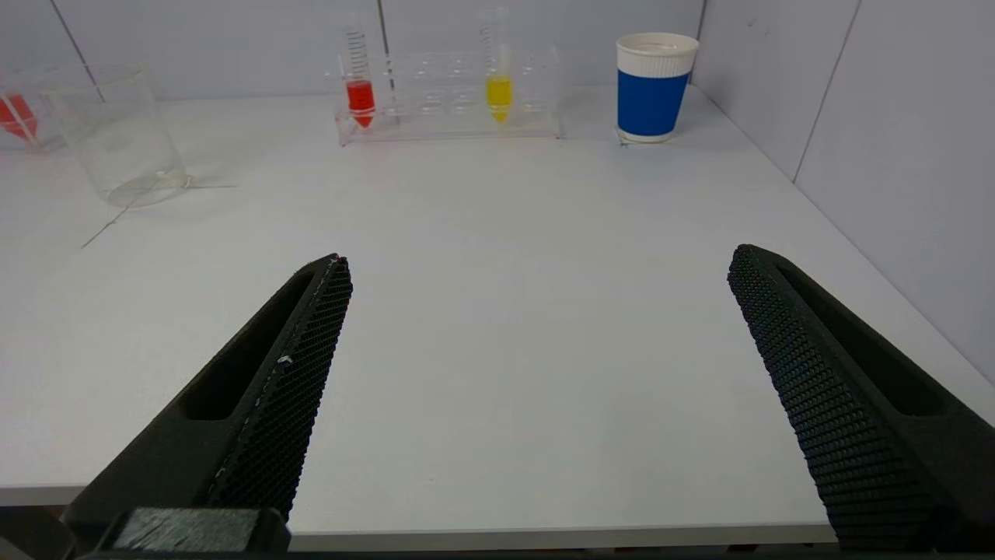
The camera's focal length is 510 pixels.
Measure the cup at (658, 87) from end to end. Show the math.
Physical size ≈ 11.0 cm
Endpoints: (658, 33), (658, 141)
Apparent size = 141 − 33 = 108 px
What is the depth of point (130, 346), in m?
0.309
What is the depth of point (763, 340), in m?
0.106
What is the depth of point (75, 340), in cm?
31.5
